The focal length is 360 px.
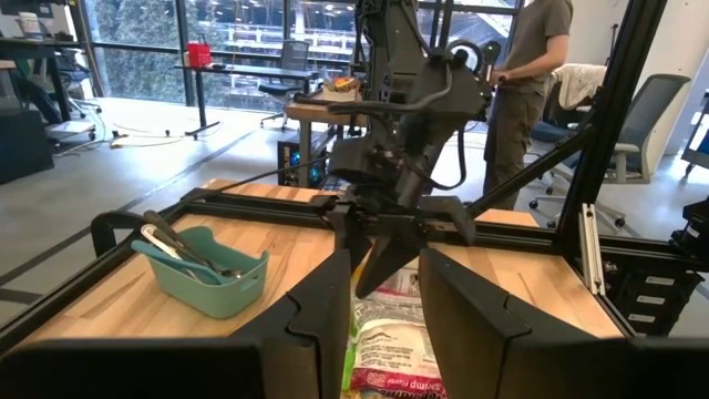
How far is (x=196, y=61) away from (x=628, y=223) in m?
4.371

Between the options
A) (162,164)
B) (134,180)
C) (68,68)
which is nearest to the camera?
(134,180)

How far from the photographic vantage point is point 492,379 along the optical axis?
6.3 centimetres

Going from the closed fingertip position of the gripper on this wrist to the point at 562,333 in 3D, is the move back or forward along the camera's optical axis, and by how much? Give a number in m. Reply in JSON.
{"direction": "back", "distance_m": 0.051}

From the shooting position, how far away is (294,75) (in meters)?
3.995

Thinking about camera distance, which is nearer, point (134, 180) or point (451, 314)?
point (451, 314)

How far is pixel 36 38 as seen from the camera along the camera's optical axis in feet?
10.512

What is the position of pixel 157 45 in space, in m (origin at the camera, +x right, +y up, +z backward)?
(-2.514, 1.986, -4.492)

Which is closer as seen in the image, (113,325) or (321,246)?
(113,325)

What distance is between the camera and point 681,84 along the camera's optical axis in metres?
2.081

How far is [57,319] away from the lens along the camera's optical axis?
1.409ft

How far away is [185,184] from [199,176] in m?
0.189

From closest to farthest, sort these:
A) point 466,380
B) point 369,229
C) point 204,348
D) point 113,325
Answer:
point 204,348
point 466,380
point 369,229
point 113,325

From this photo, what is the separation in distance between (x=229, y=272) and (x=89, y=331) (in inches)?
6.82

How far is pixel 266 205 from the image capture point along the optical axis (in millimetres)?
737

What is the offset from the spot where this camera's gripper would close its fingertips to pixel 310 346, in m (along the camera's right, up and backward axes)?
(-0.017, -0.002, 0.056)

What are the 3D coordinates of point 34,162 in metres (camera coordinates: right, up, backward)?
(-2.673, 0.338, -2.945)

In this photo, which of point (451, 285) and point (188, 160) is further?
point (188, 160)

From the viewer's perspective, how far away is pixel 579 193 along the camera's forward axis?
605 millimetres

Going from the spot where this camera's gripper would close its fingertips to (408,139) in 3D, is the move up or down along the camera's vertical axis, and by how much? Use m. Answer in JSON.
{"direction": "up", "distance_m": 0.082}

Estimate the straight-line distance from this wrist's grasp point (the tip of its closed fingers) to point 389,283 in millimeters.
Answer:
262

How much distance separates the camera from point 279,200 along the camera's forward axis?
0.762 meters

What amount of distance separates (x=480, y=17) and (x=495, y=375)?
4.914 metres

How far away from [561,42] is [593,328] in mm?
1648

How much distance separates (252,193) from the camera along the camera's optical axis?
0.799 m

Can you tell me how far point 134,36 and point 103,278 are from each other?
202.93 inches

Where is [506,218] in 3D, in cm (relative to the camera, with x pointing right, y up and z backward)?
(32.8, -3.4, -78.2)
